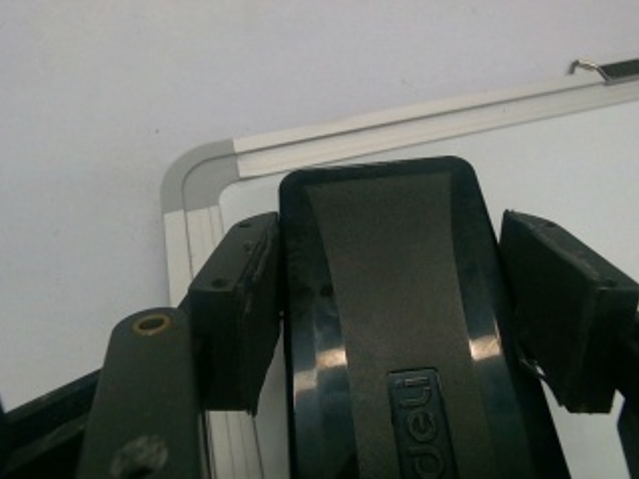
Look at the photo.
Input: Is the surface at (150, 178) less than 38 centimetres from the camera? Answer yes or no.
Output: Yes
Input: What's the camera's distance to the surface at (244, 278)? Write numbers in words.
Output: Seven centimetres
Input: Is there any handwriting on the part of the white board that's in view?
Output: No, the visible part of the board is blank.
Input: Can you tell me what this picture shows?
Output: Two dark gripper fingers are on either side of a black, rounded rectangular object marked "deli", over a whiteboard with a pale frame and a grey corner piece, against a plain light surface.
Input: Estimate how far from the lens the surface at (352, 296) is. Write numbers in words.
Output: Nine centimetres
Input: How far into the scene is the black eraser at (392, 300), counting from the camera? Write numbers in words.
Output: Eight centimetres
